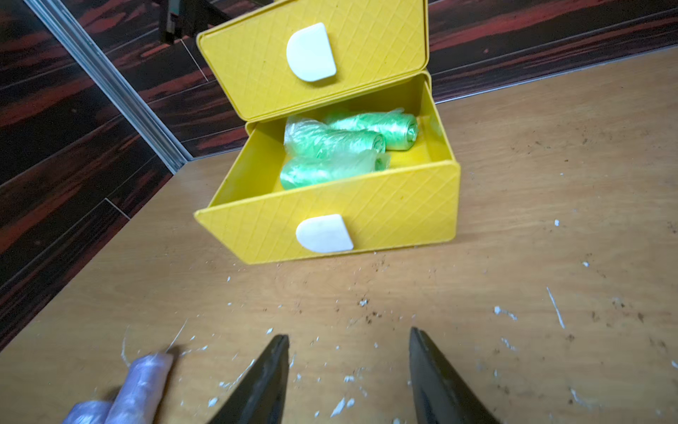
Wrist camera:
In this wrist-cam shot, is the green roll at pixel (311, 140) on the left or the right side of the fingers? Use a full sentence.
In the photo, the green roll at pixel (311, 140) is found to the left of the gripper.
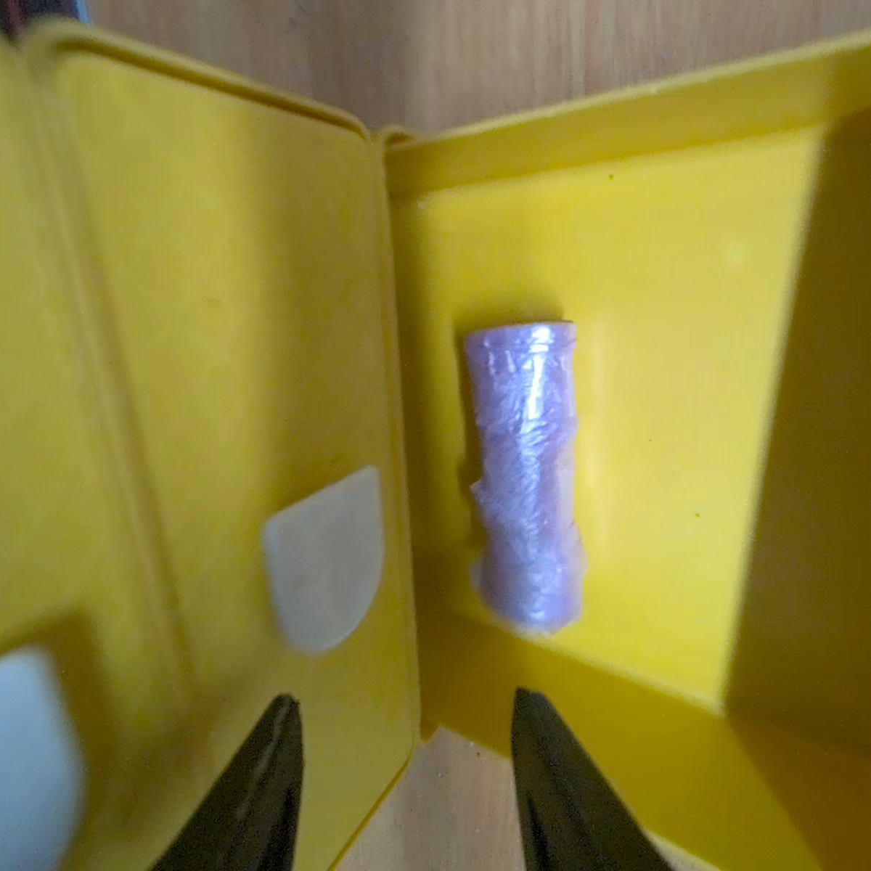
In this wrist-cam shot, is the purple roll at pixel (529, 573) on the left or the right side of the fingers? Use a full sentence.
In the photo, the purple roll at pixel (529, 573) is found to the right of the gripper.
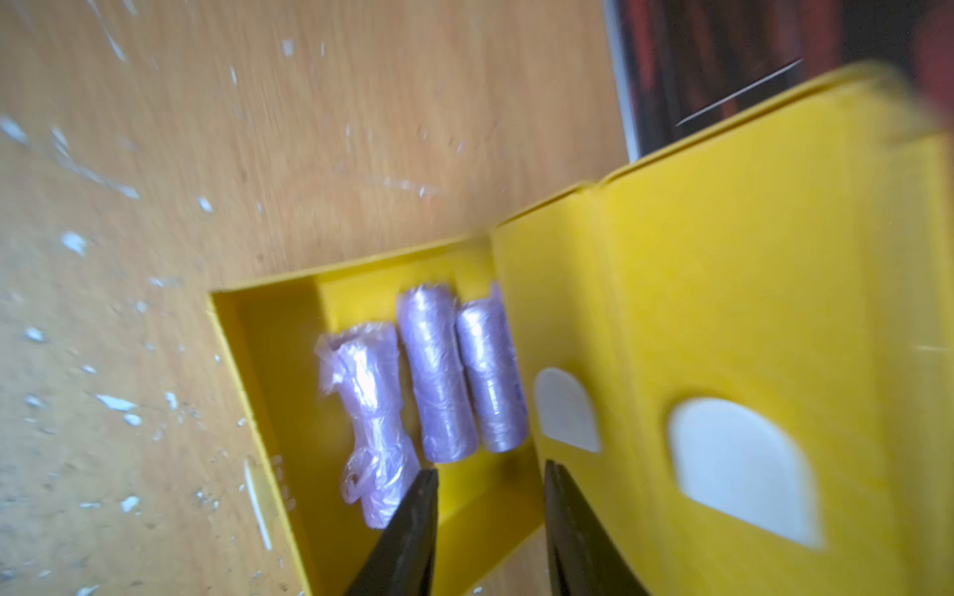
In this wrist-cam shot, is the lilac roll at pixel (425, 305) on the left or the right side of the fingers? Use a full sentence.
In the photo, the lilac roll at pixel (425, 305) is found to the left of the gripper.
